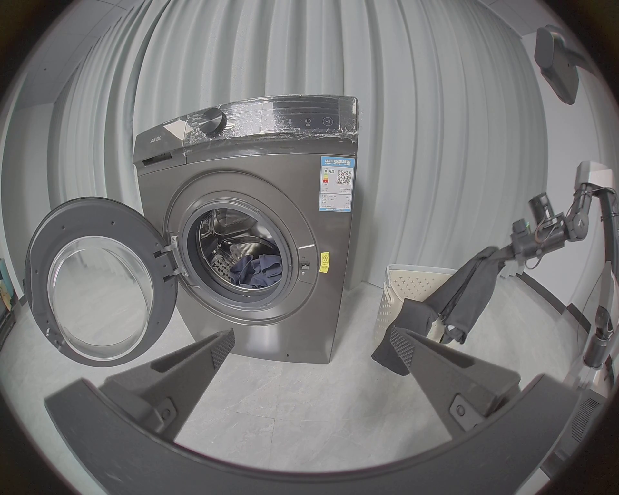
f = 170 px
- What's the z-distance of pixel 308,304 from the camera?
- 44.7 cm
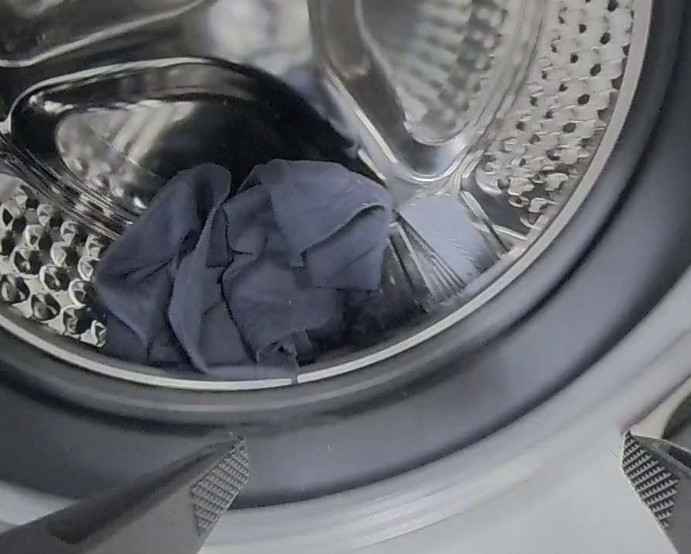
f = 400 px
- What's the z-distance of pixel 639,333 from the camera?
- 13.0 cm
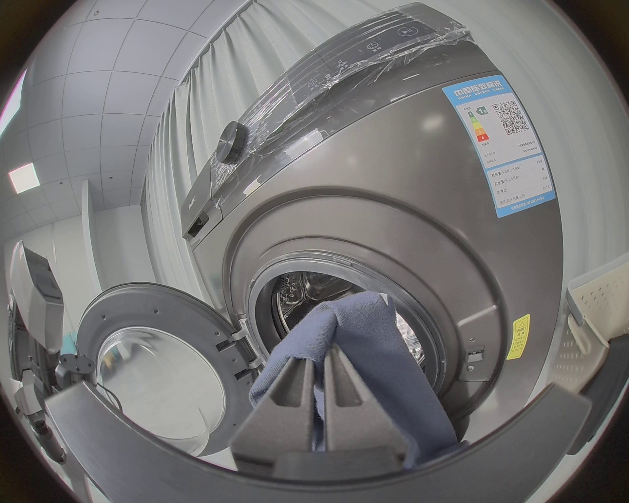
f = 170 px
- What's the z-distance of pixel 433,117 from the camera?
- 9.2 cm
